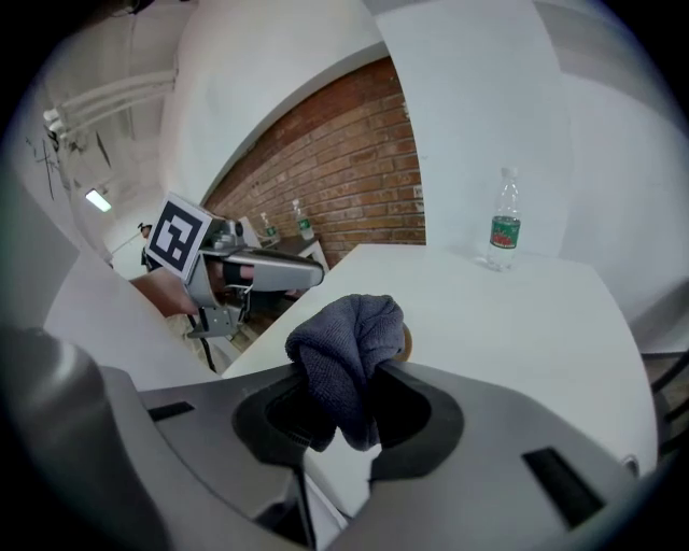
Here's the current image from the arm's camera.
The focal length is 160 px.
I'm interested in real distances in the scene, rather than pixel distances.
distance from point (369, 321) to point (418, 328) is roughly 20.0 cm
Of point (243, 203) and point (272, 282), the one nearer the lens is point (272, 282).
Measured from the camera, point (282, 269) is 16.4 cm away.
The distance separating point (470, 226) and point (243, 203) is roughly 155.1 cm.
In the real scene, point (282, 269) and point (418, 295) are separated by 27.4 cm, point to point.
